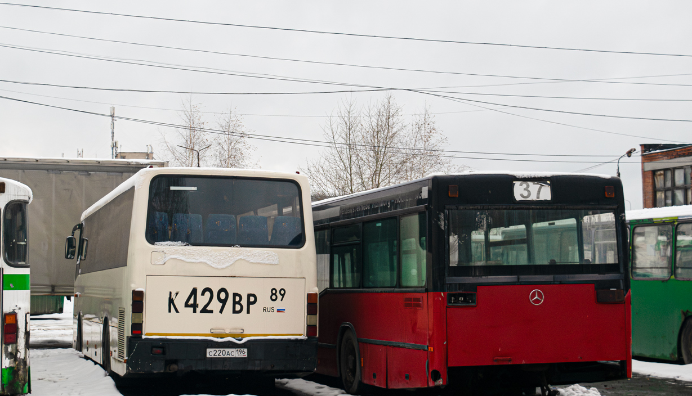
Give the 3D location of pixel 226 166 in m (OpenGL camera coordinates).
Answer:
(-6.18, 1.62, -43.65)

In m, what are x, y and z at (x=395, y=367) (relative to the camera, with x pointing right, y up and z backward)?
(0.60, -2.04, -10.16)

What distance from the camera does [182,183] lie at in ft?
33.9

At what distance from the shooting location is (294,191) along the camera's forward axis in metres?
10.8

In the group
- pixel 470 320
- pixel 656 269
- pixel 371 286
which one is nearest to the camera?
pixel 470 320

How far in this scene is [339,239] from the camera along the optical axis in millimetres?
12457

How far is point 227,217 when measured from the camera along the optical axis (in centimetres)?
1042

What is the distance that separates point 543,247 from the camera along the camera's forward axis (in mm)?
9625

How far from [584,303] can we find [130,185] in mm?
5700

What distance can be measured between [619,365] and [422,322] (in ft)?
7.77

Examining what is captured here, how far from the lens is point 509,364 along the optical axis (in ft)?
30.7

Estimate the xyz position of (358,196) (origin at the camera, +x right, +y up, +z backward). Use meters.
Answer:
(0.18, 0.03, -11.95)

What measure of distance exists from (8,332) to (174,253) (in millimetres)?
2068

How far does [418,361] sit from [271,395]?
118 inches

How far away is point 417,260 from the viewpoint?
9699 millimetres

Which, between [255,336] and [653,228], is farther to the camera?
[653,228]

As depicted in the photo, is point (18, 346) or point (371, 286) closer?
point (18, 346)

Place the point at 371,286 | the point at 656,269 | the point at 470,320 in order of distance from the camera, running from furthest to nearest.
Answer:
the point at 656,269
the point at 371,286
the point at 470,320

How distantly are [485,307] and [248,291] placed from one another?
2.92 metres

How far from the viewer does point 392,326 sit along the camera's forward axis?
33.8ft

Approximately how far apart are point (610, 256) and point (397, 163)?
26839 mm

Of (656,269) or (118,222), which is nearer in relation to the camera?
(118,222)

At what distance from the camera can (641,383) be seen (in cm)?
1297
